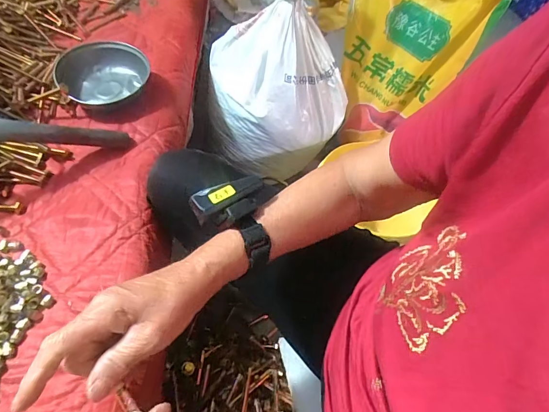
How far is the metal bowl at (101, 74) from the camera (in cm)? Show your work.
Edge pixels: (53, 74), (150, 74)
Real size ~ 16.4 cm
Size in the image = 150 - 53 = 97 px
Focal length ~ 360 px
Depth = focal length * real size / size in the image = 360 * 16.4 / 97 = 60.9 cm
